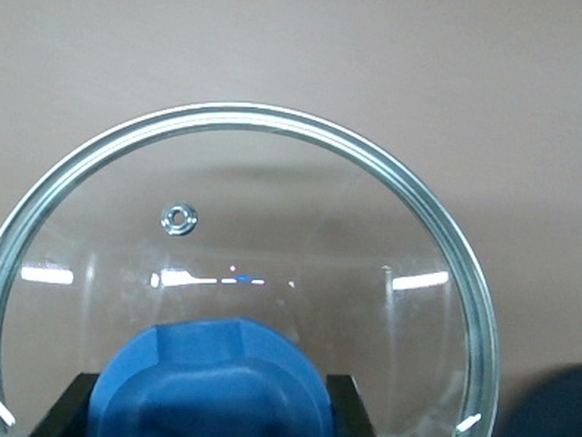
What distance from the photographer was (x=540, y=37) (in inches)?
14.45

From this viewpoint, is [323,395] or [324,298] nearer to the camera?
[323,395]

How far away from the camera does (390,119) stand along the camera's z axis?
1.210 ft

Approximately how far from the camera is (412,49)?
1.193 feet

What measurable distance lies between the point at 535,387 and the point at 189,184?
263mm

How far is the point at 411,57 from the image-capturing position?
0.36 meters

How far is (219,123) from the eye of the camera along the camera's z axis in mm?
182

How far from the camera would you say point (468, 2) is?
36.2 centimetres

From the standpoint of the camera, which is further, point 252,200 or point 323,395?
point 252,200

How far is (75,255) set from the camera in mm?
357

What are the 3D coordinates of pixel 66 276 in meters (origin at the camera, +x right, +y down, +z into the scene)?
(-0.145, 0.037, 0.360)

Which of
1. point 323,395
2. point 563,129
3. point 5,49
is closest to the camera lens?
point 323,395

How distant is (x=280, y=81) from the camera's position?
0.36 m

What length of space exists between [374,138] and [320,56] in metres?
0.06

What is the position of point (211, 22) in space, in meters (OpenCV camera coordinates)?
(-0.051, -0.125, 0.355)

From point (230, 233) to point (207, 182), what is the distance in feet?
0.12

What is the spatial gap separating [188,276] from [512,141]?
0.743 ft

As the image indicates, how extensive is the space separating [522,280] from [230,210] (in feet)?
0.65

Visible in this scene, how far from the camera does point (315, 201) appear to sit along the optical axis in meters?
0.36

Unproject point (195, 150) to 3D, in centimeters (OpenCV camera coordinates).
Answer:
(-6.0, -4.2, 34.8)

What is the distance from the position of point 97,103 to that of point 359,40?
0.571 ft

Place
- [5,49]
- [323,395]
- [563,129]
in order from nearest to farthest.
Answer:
[323,395] → [5,49] → [563,129]
